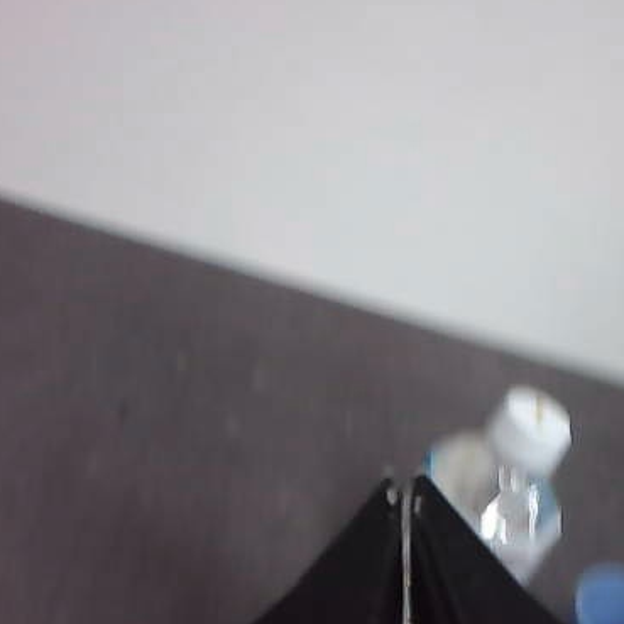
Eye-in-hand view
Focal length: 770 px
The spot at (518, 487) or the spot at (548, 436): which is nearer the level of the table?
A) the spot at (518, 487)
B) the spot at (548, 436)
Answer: A) the spot at (518, 487)
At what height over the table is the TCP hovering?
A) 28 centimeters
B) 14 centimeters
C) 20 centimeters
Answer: A) 28 centimeters
